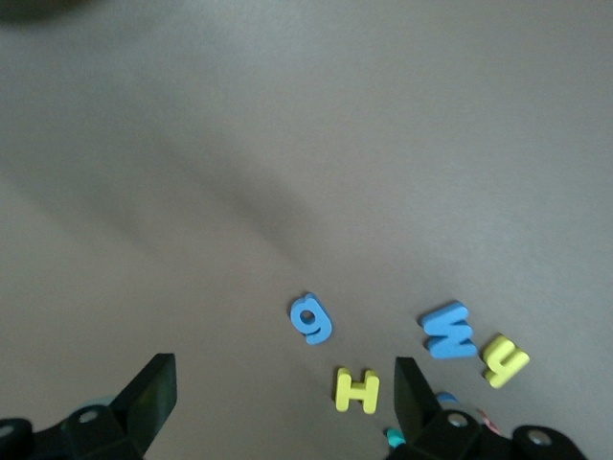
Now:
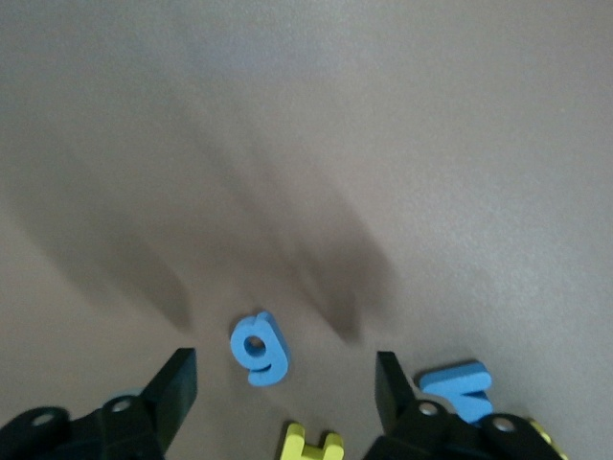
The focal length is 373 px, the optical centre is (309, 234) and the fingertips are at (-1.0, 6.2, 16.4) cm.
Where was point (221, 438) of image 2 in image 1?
[293, 386]
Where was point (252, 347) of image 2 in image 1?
[306, 318]
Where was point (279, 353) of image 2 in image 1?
[324, 319]
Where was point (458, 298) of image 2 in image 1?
[436, 261]
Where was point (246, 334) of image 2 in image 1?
[300, 310]
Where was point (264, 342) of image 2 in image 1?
[314, 313]
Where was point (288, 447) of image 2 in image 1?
[340, 384]
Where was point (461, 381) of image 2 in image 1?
[448, 316]
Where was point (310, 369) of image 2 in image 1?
[347, 326]
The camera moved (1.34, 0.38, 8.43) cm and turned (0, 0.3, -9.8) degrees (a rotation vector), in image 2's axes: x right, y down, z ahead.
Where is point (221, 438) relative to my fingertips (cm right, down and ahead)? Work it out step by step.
In image 1: (293, 386)
Lens distortion: small
Without the rotation = (293, 386) rotated by (0, -0.3, 9.8) degrees = (265, 381)
Disparity in y = 381 − 438 = -57 px
Pixels from centre = 381 − 234 = 147 px
Depth = (focal length × move down − pixels from centre × move ahead) / disparity = (373 × 0.38 − 147 × 8.43) / (-57) = (141.74 − 1239.21) / (-57) = -1097.47 / (-57) = 19.3 cm
Right of the camera ≈ -4.6 cm
Down from the camera ≈ 10.7 cm
Offset = (right, down, depth) − fingertips = (-4.6, 10.7, 19.3) − (-1.0, 6.2, 16.4) = (-3.6, 4.5, 2.9) cm
Between the fingers? no
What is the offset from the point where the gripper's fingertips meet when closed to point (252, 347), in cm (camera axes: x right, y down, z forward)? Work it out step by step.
In image 1: (306, 318)
Lens distortion: small
Without the rotation = (306, 318) rotated by (0, -0.3, 9.8) degrees = (290, 316)
Disparity in x = 290 − 252 = 38 px
Pixels from centre = 290 − 309 = -19 px
Depth = (focal length × move right − pixels from centre × move ahead) / disparity = (373 × 1.34 − (-19) × 8.43) / 38 = (499.82 − (-160.17)) / 38 = 659.99 / 38 = 17.4 cm
Right of the camera = (x − centre x) × depth / focal length = (252 − 309) × 17.4 / 373 = -2.7 cm
Down from the camera = (y − centre y) × depth / focal length = (347 − 234) × 17.4 / 373 = 5.3 cm
Offset = (right, down, depth) − fingertips = (-2.7, 5.3, 17.4) − (-1.0, 6.2, 16.4) = (-1.7, -0.9, 1.0) cm
Between the fingers? maybe
